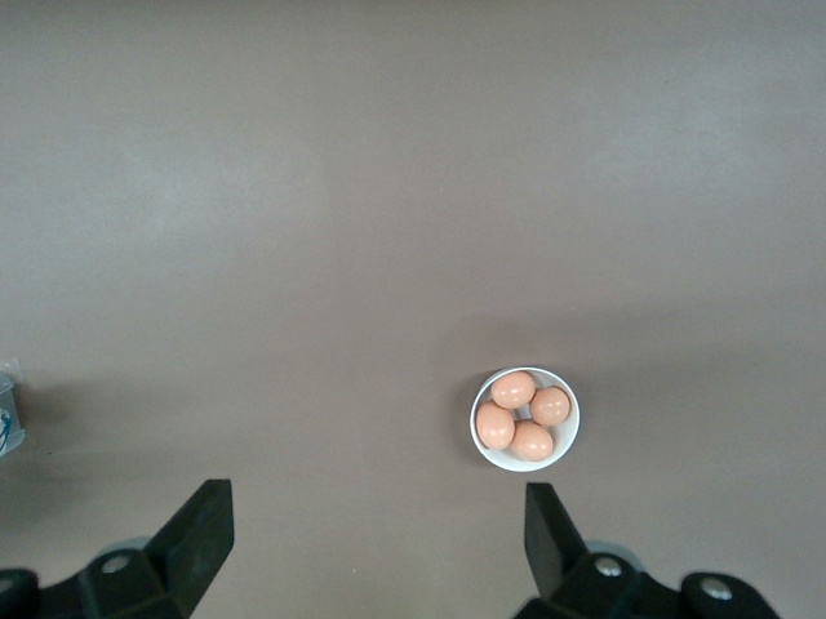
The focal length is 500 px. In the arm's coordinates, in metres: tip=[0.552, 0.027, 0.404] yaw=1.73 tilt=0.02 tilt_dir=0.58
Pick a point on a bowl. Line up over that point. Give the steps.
Bowl: pixel (524, 421)
Where the gripper would land: (400, 317)
Gap right in the picture ≈ 0.135 m
Gap up in the picture ≈ -0.113 m
Picture right, in the arm's axes = (cos(yaw), sin(yaw)) = (cos(1.73), sin(1.73)) = (-0.159, 0.987)
Picture up, in the arm's axes = (-sin(yaw), cos(yaw)) = (-0.987, -0.159)
Move = gap right × picture right + gap up × picture up = 0.135 × (-0.159, 0.987) + (-0.113) × (-0.987, -0.159) = (0.090, 0.151) m
New position = tip + move = (0.552, 0.027) + (0.090, 0.151) = (0.642, 0.178) m
Length of the move = √(0.090² + 0.151²) = 0.176 m
Lined up to begin with (within 0.02 m)? 0.176 ≥ 0.02, so no
